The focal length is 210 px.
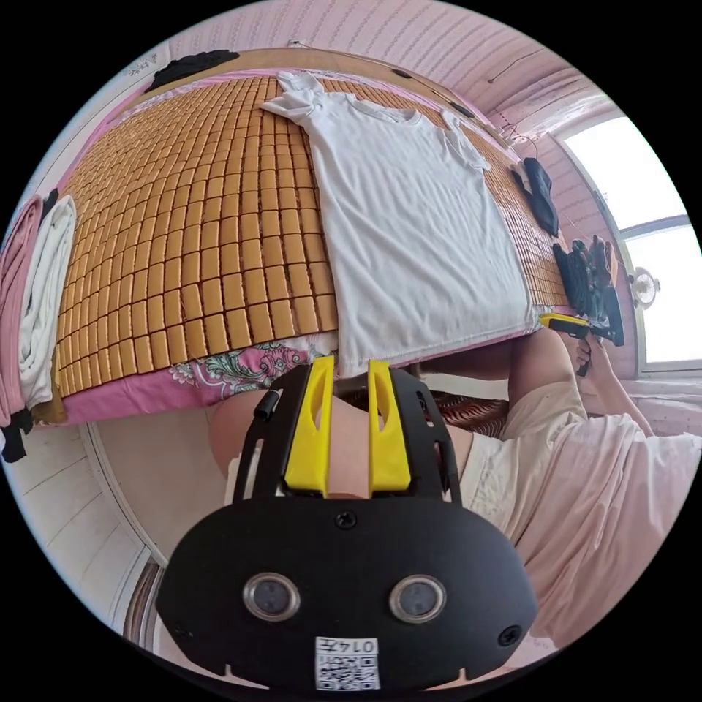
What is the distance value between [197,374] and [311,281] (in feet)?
0.589

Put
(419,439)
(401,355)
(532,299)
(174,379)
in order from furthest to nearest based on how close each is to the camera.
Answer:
(532,299)
(401,355)
(174,379)
(419,439)

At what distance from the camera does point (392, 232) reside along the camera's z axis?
0.923ft

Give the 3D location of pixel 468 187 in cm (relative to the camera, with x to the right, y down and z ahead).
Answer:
(29.1, -43.7, 36.9)

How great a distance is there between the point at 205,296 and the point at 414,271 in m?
0.289

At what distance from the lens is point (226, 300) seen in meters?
0.204

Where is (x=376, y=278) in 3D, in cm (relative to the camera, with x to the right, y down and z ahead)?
(3.0, -10.9, 26.9)

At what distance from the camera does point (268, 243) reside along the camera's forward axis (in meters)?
0.222

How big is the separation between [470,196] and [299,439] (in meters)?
0.606

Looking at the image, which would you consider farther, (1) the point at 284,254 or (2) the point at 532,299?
(2) the point at 532,299

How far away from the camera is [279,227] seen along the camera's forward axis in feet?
0.746

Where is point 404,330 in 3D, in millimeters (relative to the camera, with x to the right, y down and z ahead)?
(71, -40, 288)

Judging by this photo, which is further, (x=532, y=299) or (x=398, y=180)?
(x=532, y=299)

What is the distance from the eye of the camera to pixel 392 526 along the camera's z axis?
4.4 centimetres

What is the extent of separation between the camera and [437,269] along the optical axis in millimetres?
308

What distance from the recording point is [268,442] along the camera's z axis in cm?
7.0

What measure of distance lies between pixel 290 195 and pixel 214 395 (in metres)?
0.293

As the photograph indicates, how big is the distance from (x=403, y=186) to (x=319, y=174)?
6.21 inches

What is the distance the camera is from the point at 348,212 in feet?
0.845

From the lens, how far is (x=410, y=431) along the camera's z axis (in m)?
0.078

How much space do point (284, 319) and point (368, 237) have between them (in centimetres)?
16.8

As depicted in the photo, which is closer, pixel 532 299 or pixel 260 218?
pixel 260 218

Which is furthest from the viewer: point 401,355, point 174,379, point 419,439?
point 401,355
